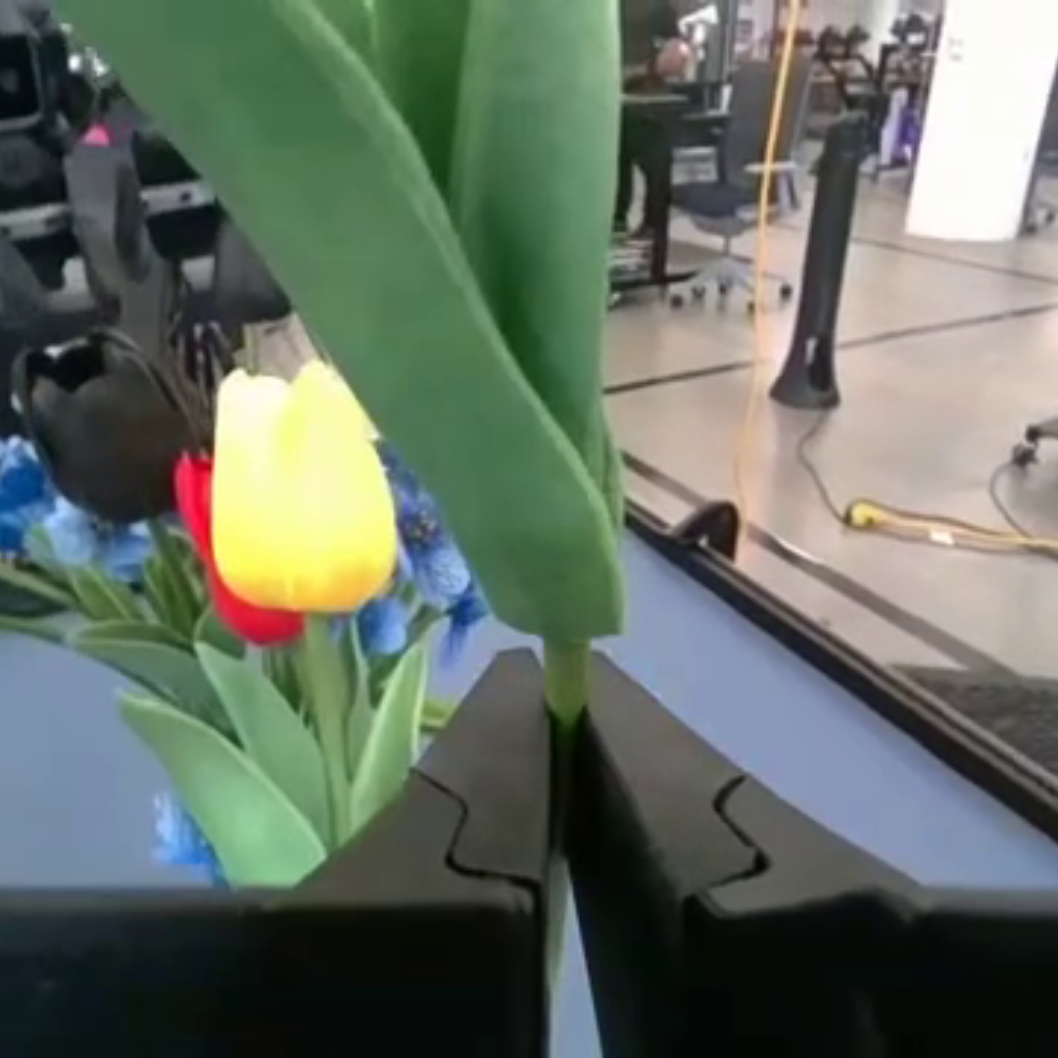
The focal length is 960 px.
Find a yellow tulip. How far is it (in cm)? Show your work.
Location: (304, 518)
Endpoints: (213, 487), (389, 487)
Apparent span = 389 − 213 = 176 px
True span ≈ 3.1 cm
Depth = focal length × true span / apparent span = 960 × 3.1 / 176 = 16.9 cm
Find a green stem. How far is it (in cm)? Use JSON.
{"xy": [327, 692], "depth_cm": 20.6}
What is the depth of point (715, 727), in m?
0.596
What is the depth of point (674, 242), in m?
5.043
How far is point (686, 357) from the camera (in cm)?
415.2
